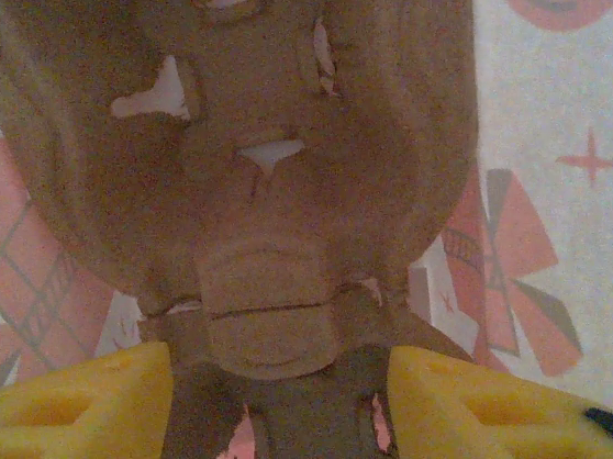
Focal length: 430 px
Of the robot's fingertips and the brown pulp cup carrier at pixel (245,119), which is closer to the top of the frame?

the brown pulp cup carrier at pixel (245,119)

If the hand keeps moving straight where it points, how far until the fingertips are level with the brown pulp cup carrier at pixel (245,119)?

4.8 cm

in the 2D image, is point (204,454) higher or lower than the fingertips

lower

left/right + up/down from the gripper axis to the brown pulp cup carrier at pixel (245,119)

1.0 cm to the left; 4.2 cm up

